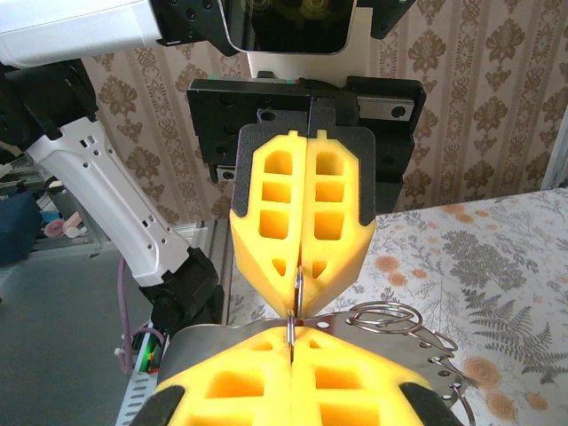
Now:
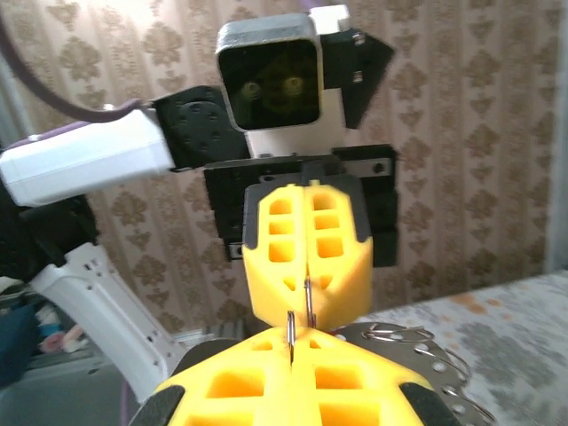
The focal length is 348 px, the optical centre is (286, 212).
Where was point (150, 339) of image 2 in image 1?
[145, 224]
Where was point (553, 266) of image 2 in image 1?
[549, 183]
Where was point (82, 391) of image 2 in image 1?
[84, 272]
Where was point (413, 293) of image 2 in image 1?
[405, 201]
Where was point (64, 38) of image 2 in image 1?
out of view
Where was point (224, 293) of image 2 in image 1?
[218, 189]
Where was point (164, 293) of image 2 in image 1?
[159, 186]
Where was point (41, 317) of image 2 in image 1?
[41, 205]
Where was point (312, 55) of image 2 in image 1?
moved
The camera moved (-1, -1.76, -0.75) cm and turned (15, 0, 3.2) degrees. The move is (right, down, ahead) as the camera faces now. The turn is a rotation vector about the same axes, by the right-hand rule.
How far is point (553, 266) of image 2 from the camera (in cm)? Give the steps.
Same point in image 1: (549, 183)
Lens distortion: small
Without the rotation = (549, 183) rotated by (-15, 0, -3.2) degrees = (551, 260)
Shift in y = 260 - 266 = -6 px, too small to triangulate
Depth by eye: about 78.0 cm
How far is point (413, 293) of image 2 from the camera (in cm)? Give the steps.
Same point in image 1: (405, 201)
Lens distortion: small
Without the rotation = (405, 201) rotated by (-15, 0, -3.2) degrees = (410, 287)
Shift in y = 287 - 293 = -6 px, too small to triangulate
Depth by eye: about 78.1 cm
